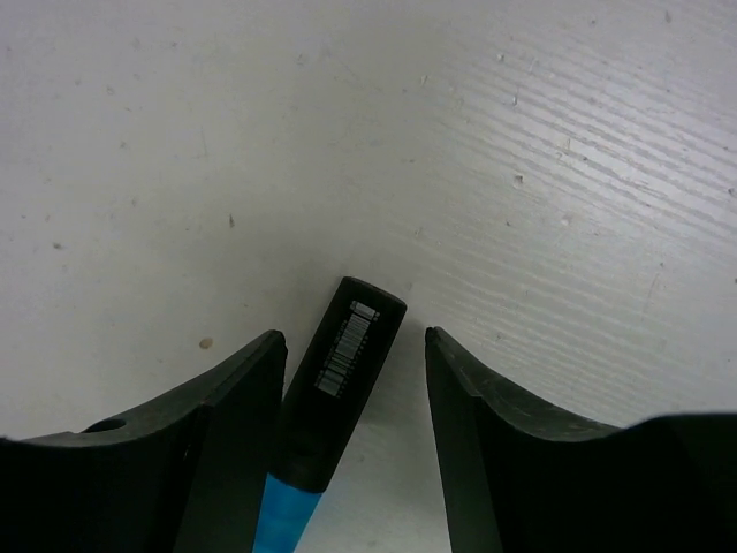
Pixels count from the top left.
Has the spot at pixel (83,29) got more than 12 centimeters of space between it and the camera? Yes.
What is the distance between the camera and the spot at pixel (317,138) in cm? 15.6 centimeters.
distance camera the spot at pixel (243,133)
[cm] 15.9 centimeters.
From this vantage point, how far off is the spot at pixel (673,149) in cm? 14.1 centimeters.
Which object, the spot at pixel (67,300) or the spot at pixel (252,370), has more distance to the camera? The spot at pixel (67,300).
